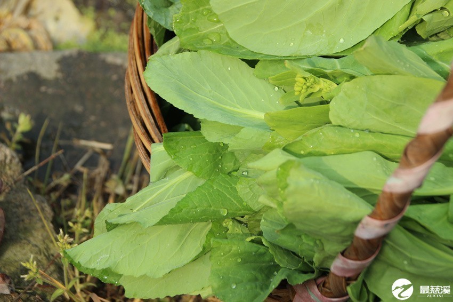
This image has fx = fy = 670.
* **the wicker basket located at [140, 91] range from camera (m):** 0.644
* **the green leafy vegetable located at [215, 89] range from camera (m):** 0.606
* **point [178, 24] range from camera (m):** 0.600
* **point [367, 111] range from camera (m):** 0.509
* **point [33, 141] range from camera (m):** 0.827
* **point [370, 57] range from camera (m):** 0.490
